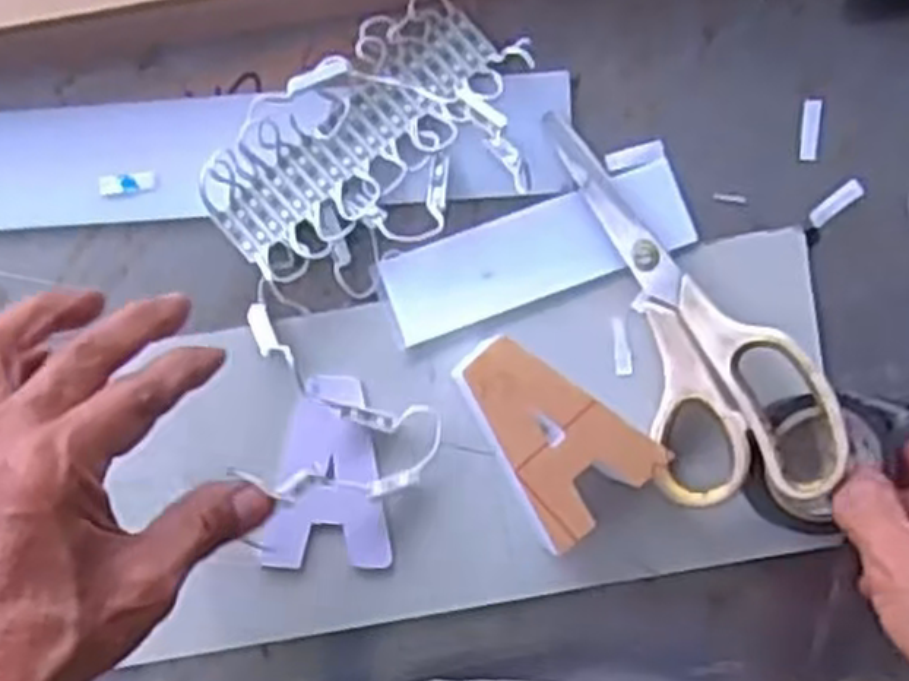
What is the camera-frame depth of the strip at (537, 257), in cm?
47.5
